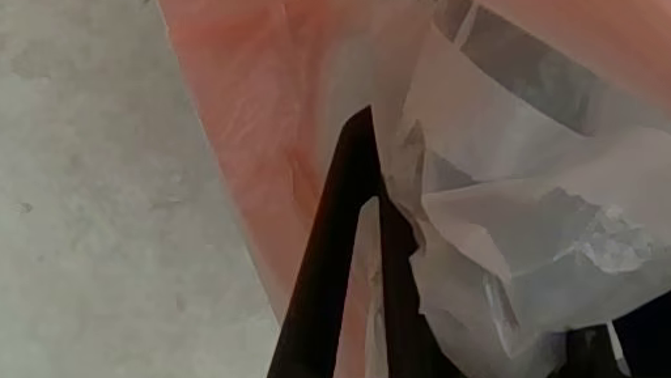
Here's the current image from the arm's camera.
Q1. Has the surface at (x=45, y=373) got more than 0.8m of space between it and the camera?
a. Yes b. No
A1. b

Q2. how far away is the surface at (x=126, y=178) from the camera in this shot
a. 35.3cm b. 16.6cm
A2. a

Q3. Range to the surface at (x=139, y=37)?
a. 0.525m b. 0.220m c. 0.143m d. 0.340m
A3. d

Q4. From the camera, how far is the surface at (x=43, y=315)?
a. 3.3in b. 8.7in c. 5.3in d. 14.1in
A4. d

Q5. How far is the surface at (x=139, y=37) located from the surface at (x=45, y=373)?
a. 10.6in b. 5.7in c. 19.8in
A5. b

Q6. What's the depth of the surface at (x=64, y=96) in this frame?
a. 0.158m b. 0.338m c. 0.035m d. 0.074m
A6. b

